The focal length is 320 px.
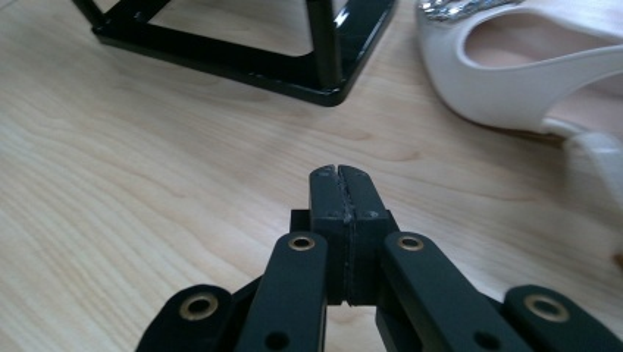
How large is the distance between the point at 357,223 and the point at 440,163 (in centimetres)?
13.2

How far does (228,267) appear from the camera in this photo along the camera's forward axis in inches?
7.10

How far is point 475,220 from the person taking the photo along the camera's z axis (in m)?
0.172

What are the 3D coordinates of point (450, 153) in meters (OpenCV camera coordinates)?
(0.085, -0.014, 0.194)

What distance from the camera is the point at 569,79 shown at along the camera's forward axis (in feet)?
0.447

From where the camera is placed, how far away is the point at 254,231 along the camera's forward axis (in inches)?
7.44

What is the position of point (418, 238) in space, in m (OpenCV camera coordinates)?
(0.025, 0.015, 0.075)

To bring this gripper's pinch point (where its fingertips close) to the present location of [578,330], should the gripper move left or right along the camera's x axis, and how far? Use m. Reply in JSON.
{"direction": "right", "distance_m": 0.035}

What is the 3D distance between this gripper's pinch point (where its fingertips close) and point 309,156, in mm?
99

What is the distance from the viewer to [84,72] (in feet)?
0.970

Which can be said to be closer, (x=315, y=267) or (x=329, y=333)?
(x=315, y=267)

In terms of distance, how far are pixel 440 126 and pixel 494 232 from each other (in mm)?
73

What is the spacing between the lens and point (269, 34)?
279mm

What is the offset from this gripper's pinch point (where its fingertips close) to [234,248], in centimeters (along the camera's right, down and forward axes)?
(-5.3, 3.6, 7.3)

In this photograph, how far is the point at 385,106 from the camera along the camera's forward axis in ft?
0.722

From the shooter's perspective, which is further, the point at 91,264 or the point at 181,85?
the point at 181,85

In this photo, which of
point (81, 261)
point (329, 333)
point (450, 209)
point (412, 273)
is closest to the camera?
point (412, 273)

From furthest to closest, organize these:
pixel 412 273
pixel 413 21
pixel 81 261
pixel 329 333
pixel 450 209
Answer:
pixel 413 21
pixel 81 261
pixel 450 209
pixel 329 333
pixel 412 273

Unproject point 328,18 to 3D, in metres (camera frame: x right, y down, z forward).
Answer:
(0.010, -0.087, 0.176)

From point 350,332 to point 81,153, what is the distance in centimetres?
23.4

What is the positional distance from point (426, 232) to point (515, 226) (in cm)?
4.5

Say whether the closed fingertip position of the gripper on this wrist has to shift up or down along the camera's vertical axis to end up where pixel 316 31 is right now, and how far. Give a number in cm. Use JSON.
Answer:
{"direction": "up", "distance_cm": 9.0}

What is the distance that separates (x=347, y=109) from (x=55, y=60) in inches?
11.76

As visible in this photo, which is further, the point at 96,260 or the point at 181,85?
the point at 181,85

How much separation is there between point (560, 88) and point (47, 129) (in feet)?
1.154

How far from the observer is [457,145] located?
19.6cm

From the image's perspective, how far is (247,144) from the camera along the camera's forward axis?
0.728ft
